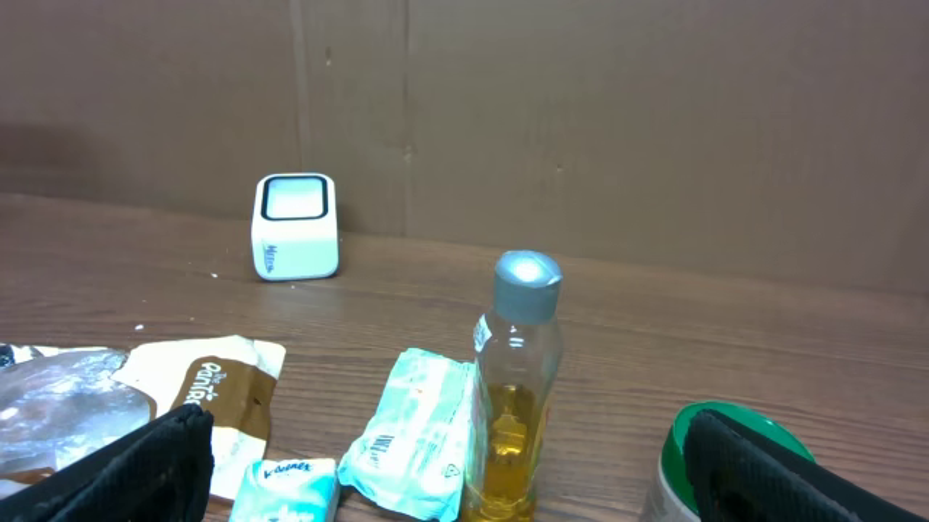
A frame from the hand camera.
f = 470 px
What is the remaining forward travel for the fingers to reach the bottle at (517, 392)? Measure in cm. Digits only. 10.5
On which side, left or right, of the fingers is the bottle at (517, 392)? right
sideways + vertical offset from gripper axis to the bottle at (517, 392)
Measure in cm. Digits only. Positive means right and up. 2.6, -7.9
